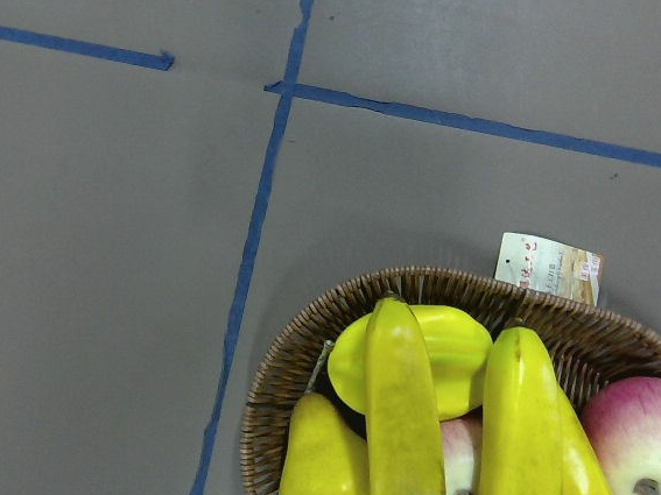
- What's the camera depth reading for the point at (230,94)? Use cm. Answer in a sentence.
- The camera is separated from the point at (230,94) by 39.5 centimetres.
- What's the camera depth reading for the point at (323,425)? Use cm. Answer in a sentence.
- The camera is separated from the point at (323,425) by 32.9 centimetres.
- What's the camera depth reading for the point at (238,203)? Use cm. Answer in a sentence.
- The camera is separated from the point at (238,203) by 39.2 centimetres.
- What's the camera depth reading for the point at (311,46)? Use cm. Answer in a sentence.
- The camera is separated from the point at (311,46) by 39.6 centimetres.
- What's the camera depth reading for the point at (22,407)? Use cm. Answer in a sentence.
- The camera is separated from the point at (22,407) by 39.0 centimetres.
